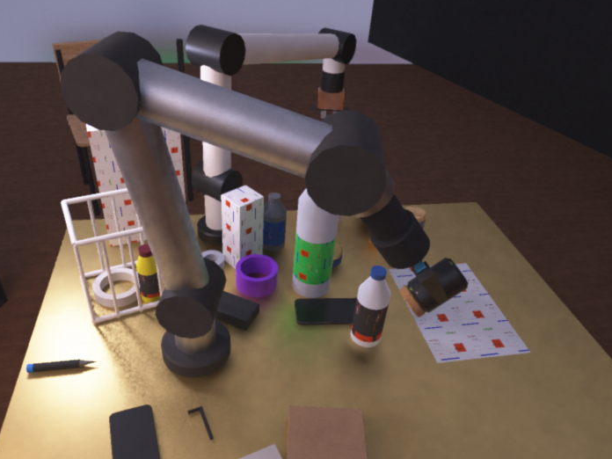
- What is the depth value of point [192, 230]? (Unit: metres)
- ~0.823 m
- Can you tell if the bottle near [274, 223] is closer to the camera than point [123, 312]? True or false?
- false
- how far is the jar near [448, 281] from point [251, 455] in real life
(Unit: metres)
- ~0.419 m
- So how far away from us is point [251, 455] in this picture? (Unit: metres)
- ~0.790 m
